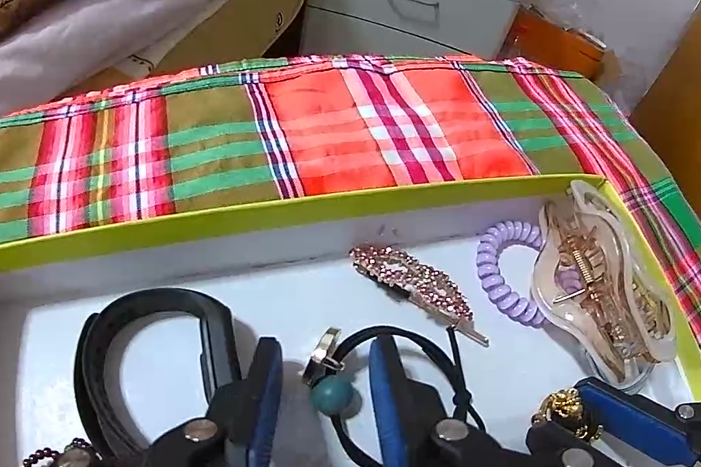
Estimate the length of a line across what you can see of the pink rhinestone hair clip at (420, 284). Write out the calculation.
Physical size ≈ 5.3 cm
Edges: (357, 246), (473, 316)
Size in the image = √((473 − 357)² + (316 − 246)²) = 135 px
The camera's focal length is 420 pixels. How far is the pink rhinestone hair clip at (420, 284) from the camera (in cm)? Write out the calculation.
Depth = focal length × physical size ÷ size in the image = 420 × 5.3 ÷ 135 = 16.5 cm
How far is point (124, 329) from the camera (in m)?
0.131
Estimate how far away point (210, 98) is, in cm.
19.7
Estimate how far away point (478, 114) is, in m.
0.225
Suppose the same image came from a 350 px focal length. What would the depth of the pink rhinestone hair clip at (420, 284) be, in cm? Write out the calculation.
Depth = focal length × physical size ÷ size in the image = 350 × 5.3 ÷ 135 = 13.7 cm
